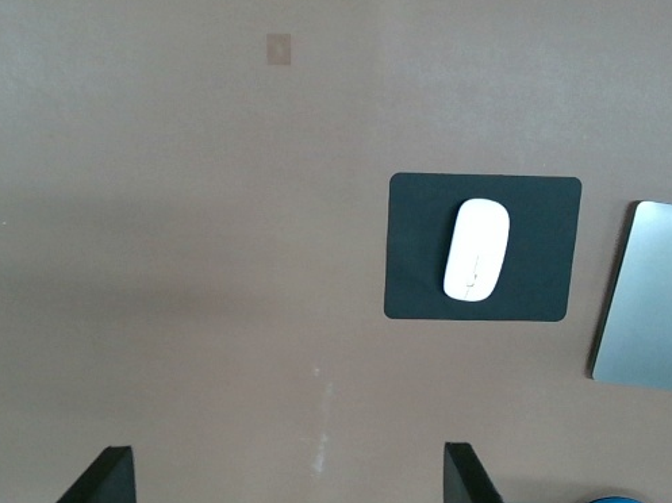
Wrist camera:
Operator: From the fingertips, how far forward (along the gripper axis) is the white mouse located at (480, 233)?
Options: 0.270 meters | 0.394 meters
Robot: 0.394 meters
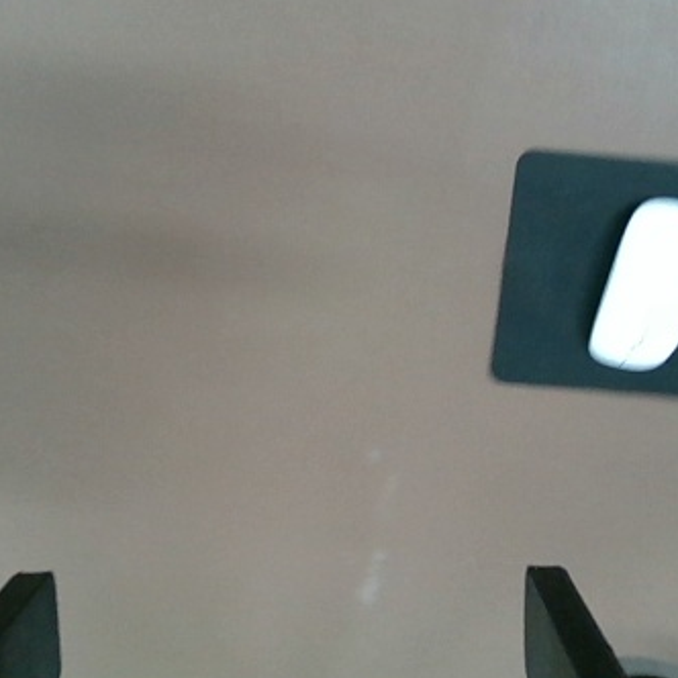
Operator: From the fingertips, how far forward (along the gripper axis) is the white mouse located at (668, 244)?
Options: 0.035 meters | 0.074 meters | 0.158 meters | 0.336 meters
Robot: 0.336 meters
